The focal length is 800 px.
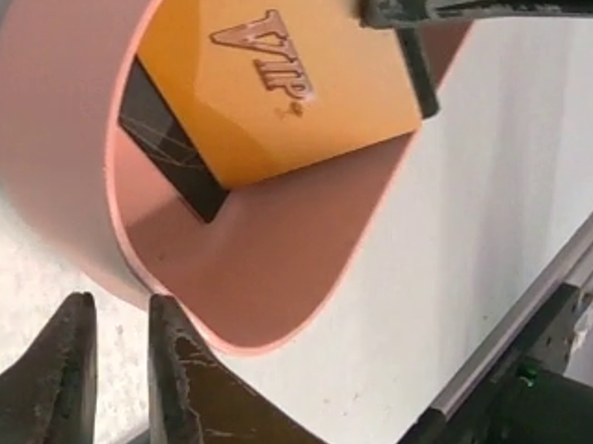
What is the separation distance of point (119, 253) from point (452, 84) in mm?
233

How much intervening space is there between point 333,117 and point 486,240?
24.7 centimetres

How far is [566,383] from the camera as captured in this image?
483 millimetres

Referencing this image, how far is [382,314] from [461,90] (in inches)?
3.88

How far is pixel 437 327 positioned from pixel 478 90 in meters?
0.11

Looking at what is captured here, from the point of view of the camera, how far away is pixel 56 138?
0.438ft

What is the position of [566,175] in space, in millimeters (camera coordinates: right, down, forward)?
(151, -27, 504)

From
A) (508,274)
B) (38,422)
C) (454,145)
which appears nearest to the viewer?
(38,422)

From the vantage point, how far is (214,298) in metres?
0.20

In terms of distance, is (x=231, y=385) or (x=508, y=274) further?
(x=508, y=274)

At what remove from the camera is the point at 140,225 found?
0.637ft

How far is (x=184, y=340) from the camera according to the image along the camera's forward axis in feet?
0.37

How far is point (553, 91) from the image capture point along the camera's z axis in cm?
44.4

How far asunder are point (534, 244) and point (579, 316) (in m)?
0.12

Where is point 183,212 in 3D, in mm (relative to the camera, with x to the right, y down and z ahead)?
(-30, -2, 204)

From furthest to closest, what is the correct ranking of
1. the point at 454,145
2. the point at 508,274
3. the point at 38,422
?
the point at 508,274 → the point at 454,145 → the point at 38,422

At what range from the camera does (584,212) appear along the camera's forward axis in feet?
1.84

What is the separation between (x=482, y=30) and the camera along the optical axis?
1.152 feet

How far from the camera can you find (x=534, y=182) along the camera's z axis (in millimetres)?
461

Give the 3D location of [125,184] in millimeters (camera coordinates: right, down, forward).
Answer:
(-41, -9, 188)

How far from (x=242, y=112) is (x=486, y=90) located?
0.20 meters

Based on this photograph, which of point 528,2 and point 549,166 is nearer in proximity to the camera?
point 528,2

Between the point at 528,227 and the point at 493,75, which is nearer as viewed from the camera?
the point at 493,75
